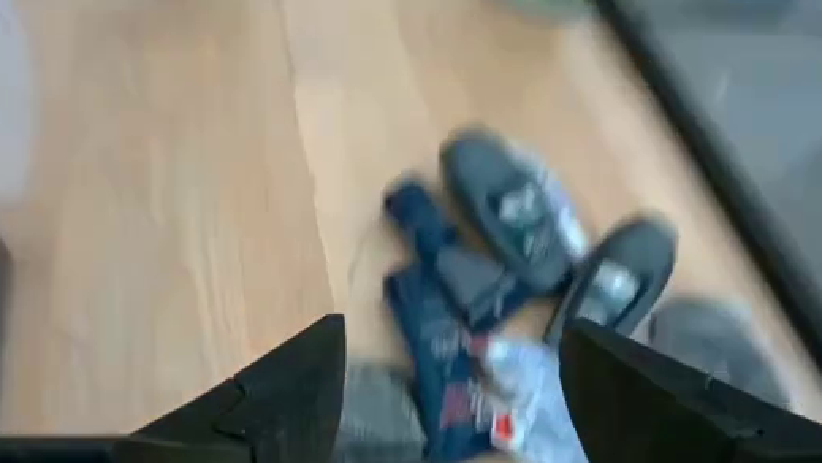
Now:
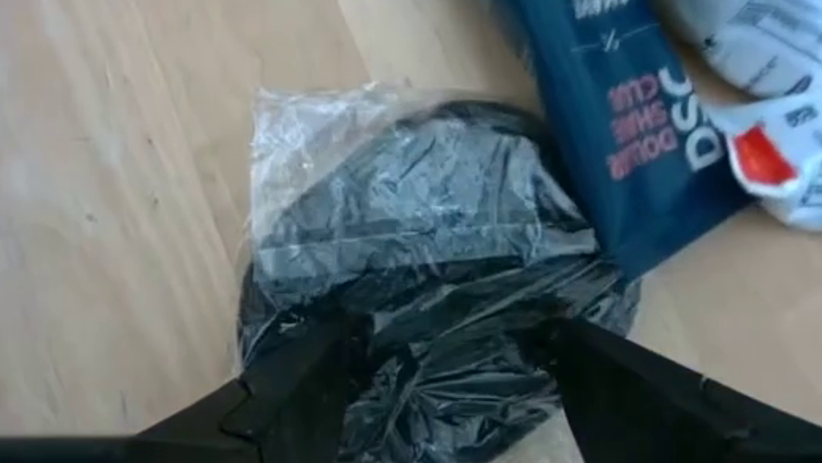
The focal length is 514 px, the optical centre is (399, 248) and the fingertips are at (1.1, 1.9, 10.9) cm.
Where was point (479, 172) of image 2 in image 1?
[389, 402]
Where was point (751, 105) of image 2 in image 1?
[506, 405]
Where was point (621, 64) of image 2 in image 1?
[451, 378]
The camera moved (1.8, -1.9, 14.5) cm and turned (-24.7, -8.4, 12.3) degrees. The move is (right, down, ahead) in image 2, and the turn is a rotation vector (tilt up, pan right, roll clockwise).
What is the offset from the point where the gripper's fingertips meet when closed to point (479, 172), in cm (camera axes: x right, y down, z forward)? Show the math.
In image 1: (389, 402)
Lens distortion: small
With the camera's turn undone = (389, 402) rotated by (24.7, 8.4, -12.3) degrees = (473, 168)
Parallax in x = 473 - 479 = -6 px, too small to triangulate
Estimated depth ≈ 11.2 cm
Right of the camera = (x - centre x) * depth / focal length = (479 - 399) * 11.2 / 514 = 1.7 cm
Down from the camera = (y - centre y) * depth / focal length = (172 - 248) * 11.2 / 514 = -1.7 cm
From the fingertips = (right, down, depth) - fingertips = (1.7, -1.7, 11.2) - (1.1, 1.9, 10.9) = (0.6, -3.6, 0.3) cm
If I closed now, would that point be between the fingertips? no
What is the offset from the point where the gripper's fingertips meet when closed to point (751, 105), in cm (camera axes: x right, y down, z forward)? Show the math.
In image 1: (506, 405)
Lens distortion: small
With the camera's turn undone = (506, 405) rotated by (24.7, 8.4, -12.3) degrees = (592, 146)
Parallax in x = 592 - 751 = -159 px
Pixels from centre = 592 - 399 = 193 px
Depth = (focal length * move right - pixels from centre * move ahead) / parallax = (514 * 1.8 - 193 * 14.5) / (-159) = (925.2 - 2798.5) / (-159) = -1873.3 / (-159) = 11.8 cm
Right of the camera = (x - centre x) * depth / focal length = (751 - 399) * 11.8 / 514 = 8.1 cm
Down from the camera = (y - centre y) * depth / focal length = (105 - 248) * 11.8 / 514 = -3.3 cm
From the fingertips = (right, down, depth) - fingertips = (8.1, -3.3, 11.8) - (1.1, 1.9, 10.9) = (7.0, -5.2, 0.9) cm
If I closed now, would that point be between the fingertips? no
